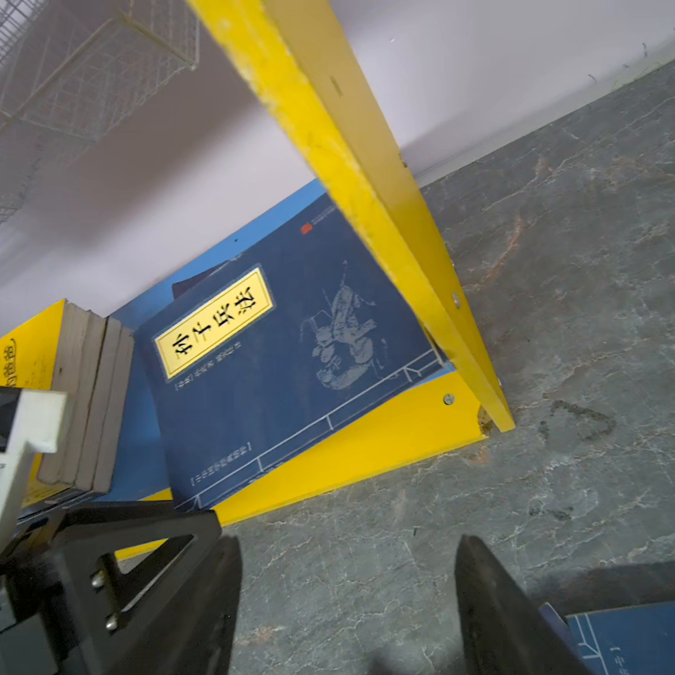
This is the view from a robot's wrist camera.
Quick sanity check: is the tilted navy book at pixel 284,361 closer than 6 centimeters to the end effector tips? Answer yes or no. No.
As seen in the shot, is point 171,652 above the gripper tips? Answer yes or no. No.
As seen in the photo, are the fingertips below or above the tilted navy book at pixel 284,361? Below.
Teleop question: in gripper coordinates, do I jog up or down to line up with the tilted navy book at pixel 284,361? Down.
